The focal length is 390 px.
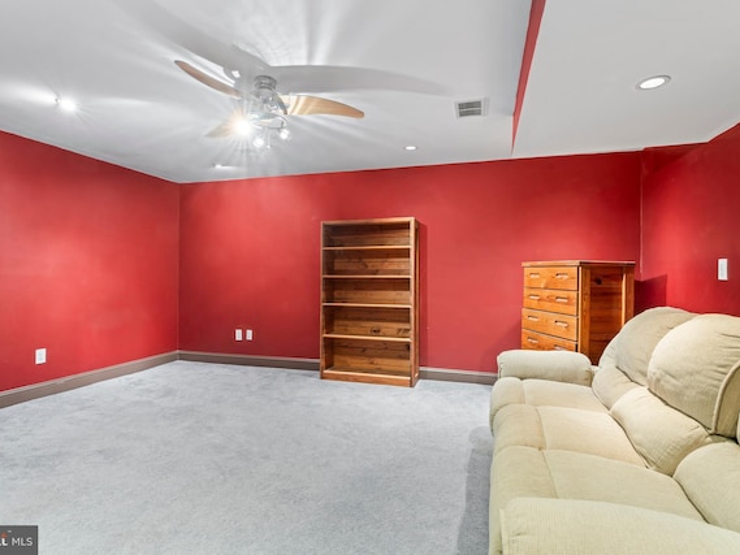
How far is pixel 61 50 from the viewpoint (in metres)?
2.01

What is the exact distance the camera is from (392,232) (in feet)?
13.6

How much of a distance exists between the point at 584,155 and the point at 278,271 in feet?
11.0

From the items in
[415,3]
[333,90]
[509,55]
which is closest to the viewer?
[415,3]

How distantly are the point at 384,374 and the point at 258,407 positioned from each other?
131cm

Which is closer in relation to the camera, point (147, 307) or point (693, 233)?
point (693, 233)

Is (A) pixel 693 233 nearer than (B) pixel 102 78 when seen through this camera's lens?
No

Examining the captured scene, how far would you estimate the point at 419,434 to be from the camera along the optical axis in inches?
104

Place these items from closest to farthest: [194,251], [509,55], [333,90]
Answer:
1. [509,55]
2. [333,90]
3. [194,251]

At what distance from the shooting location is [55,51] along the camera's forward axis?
2015 mm

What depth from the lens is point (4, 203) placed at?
314cm

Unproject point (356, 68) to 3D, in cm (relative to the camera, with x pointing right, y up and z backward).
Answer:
(-7, 116, -216)

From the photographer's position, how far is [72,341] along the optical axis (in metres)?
3.65

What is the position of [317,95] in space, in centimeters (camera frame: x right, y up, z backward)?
(-33, 115, -248)

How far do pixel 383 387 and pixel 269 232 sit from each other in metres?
2.21

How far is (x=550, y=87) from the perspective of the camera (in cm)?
209

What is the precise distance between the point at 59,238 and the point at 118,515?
2.89 m

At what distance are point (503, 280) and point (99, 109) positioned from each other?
3628 millimetres

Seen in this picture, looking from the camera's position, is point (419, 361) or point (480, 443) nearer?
point (480, 443)

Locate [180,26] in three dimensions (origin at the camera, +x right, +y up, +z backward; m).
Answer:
(-0.88, 1.16, -1.80)

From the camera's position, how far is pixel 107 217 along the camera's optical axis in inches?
157

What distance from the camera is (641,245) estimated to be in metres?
3.54

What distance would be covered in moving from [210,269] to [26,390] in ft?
6.82
